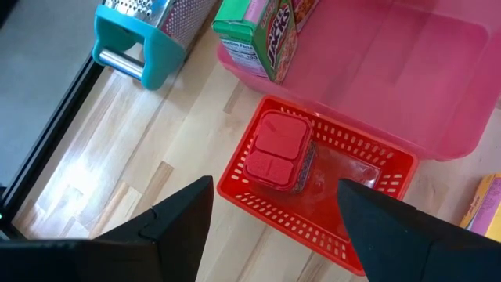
The red tray at (249, 202) doesn't move. Which direction in the frame, up or down, does the red-lidded spice jar have to travel to reach it?
[a] up
[b] down
[b]

Seen in this image, does the gripper lie right or left of the red tray at (249, 202)?
[a] right
[b] left
[a]

